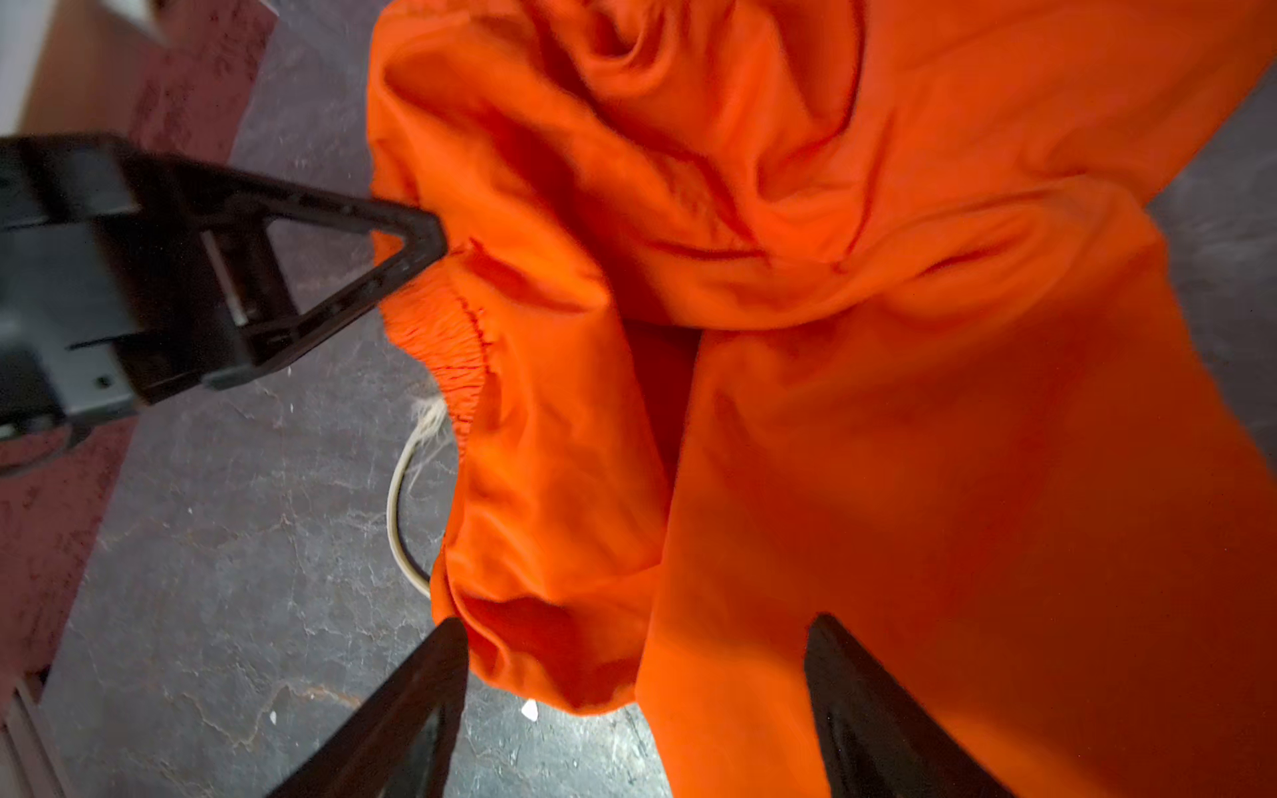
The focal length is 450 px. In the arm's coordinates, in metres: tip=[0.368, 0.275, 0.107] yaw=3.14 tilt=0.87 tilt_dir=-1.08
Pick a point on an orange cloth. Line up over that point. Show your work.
Orange cloth: at (862, 415)
Where the gripper would land: (709, 604)
Gap right in the picture ≈ 0.049 m
Gap up in the picture ≈ 0.054 m
Picture right, in the arm's axes = (cos(yaw), sin(yaw)) = (cos(3.14), sin(3.14)) = (-1.000, 0.002)
Picture up, in the arm's axes = (-sin(yaw), cos(yaw)) = (-0.002, -1.000)
Move = gap right · picture right + gap up · picture up = 0.049 · (-1.000, 0.002) + 0.054 · (-0.002, -1.000) = (-0.049, -0.054) m
New position = tip + move = (0.368, 0.275) + (-0.049, -0.054) = (0.319, 0.221) m
Length of the move = √((-0.049)² + (-0.054)²) = 0.073 m
Lined up before moving (within 0.02 m)? 0.073 ≥ 0.02, so no
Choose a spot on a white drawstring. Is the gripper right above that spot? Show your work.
White drawstring: at (393, 517)
Where the gripper would land: (709, 604)
Gap right in the picture ≈ -0.194 m
Gap up in the picture ≈ 0.028 m
Picture right, in the arm's axes = (cos(yaw), sin(yaw)) = (cos(3.14), sin(3.14)) = (-1.000, 0.002)
Picture up, in the arm's axes = (-sin(yaw), cos(yaw)) = (-0.002, -1.000)
Move = gap right · picture right + gap up · picture up = -0.194 · (-1.000, 0.002) + 0.028 · (-0.002, -1.000) = (0.194, -0.028) m
New position = tip + move = (0.368, 0.275) + (0.194, -0.028) = (0.562, 0.247) m
Length of the move = √(0.194² + (-0.028)²) = 0.196 m
Lined up (within 0.02 m)? 0.196 ≥ 0.02, so no
